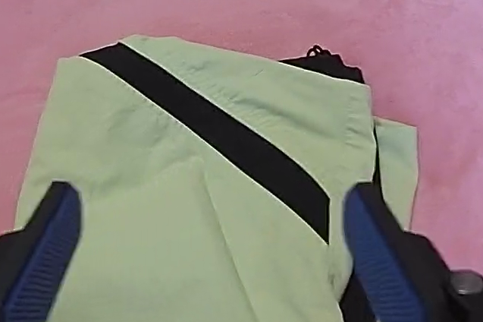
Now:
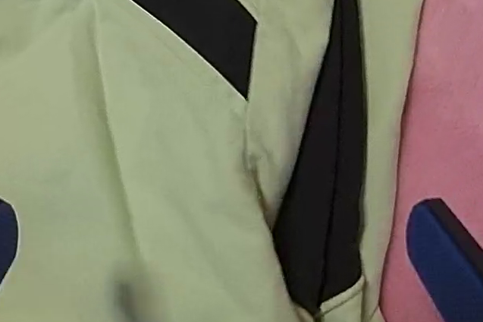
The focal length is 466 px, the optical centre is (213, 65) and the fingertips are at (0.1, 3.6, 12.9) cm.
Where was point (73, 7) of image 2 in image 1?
[183, 160]
